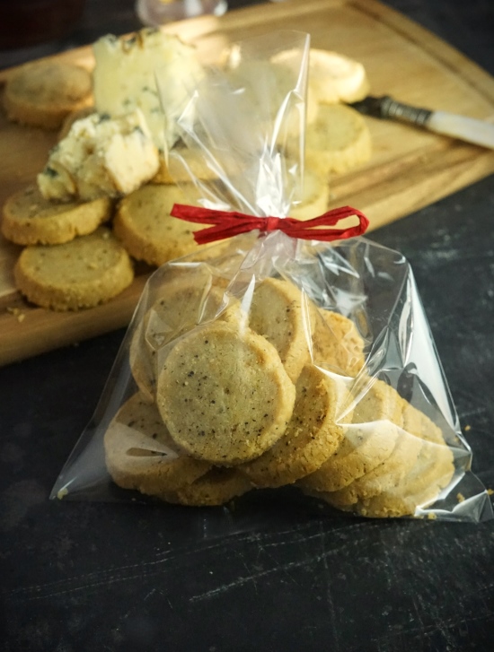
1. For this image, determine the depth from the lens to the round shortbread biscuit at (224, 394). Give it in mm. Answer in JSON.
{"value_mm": 419}
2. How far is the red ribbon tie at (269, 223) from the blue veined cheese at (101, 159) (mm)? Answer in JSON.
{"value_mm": 89}
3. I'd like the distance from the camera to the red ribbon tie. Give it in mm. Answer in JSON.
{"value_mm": 460}
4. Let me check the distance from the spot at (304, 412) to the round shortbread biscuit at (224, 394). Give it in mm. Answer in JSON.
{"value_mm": 32}
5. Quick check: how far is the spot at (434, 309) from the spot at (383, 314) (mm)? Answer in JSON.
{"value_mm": 74}
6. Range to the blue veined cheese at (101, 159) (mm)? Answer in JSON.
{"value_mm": 495}
